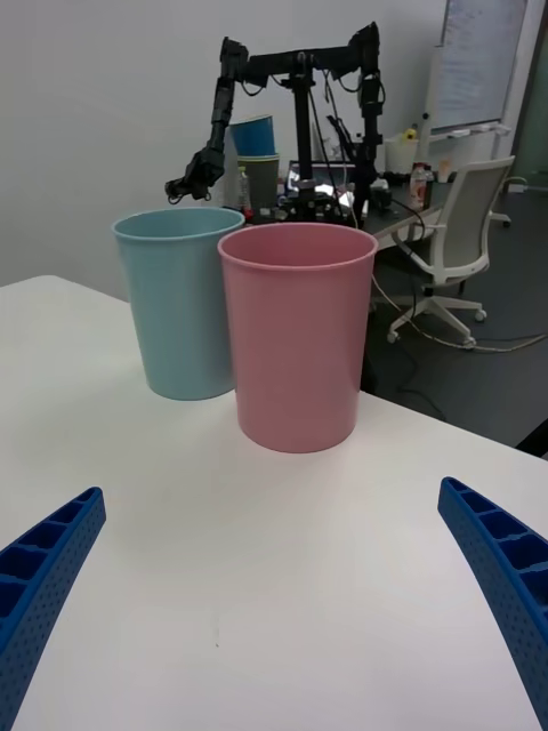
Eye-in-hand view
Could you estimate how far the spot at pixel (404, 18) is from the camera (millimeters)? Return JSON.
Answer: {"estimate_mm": 2880}
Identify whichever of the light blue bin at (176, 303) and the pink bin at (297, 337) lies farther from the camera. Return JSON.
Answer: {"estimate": "light blue bin"}
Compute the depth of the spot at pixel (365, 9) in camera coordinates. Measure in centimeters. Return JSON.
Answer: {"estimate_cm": 254.4}
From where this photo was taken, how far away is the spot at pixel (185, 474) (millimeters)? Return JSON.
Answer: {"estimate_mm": 486}
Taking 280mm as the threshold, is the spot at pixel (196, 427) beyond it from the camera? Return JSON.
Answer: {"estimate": true}
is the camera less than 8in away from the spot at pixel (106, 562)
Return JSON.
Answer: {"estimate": false}
